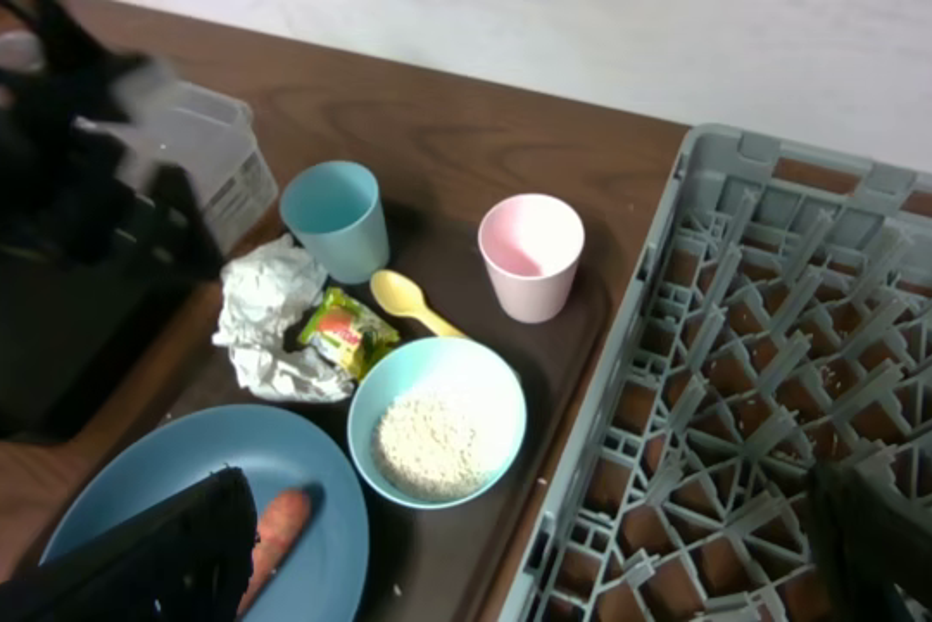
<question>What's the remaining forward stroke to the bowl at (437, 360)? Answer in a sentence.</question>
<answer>Along the tool axis, the bowl at (437, 360) sits beyond the tool tip by 288 mm.</answer>
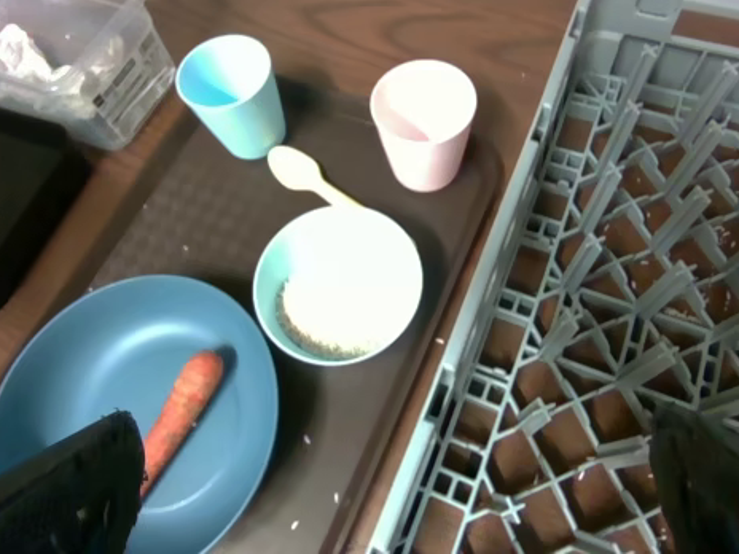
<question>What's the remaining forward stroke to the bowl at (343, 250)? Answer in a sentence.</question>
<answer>Along the tool axis, the bowl at (343, 250) sits beyond the tool tip by 301 mm.</answer>
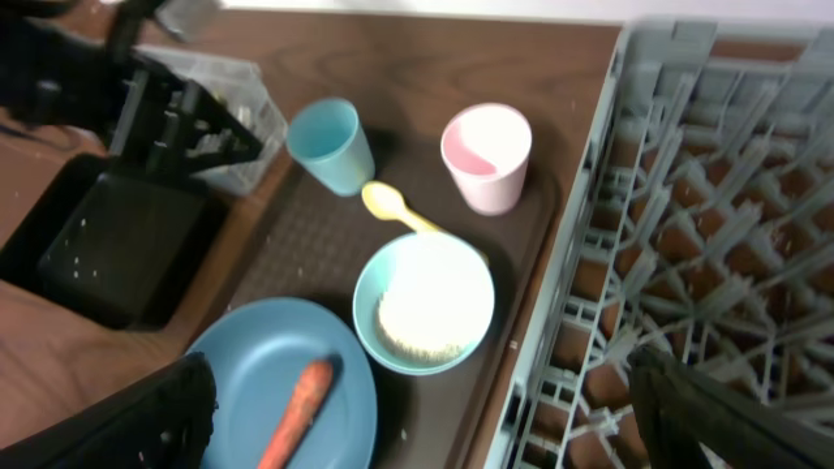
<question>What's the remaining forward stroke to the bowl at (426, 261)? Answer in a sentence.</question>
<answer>Along the tool axis, the bowl at (426, 261) sits beyond the tool tip by 273 mm.</answer>
